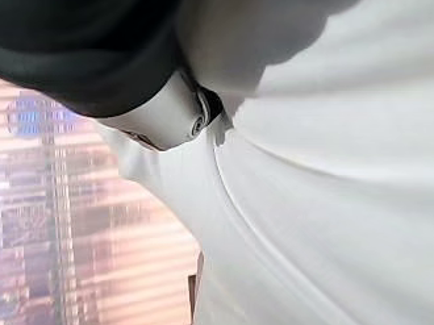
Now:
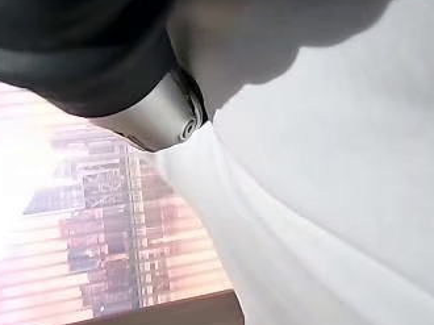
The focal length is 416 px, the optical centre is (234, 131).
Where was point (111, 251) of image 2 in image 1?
[32, 295]
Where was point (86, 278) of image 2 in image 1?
out of view
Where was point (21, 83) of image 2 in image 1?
on the gripper
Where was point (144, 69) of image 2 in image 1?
on the gripper
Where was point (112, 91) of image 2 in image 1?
on the gripper
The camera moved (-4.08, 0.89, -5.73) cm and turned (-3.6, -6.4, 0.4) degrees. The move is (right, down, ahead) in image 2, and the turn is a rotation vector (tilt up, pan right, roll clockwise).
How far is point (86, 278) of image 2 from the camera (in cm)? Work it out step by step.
Same point in image 1: out of view, so can't triangulate
Estimated depth ≈ 142.0 cm
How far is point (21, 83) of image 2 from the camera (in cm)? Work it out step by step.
Same point in image 1: it moves with the camera, so can't triangulate
Estimated depth ≈ 6.8 cm
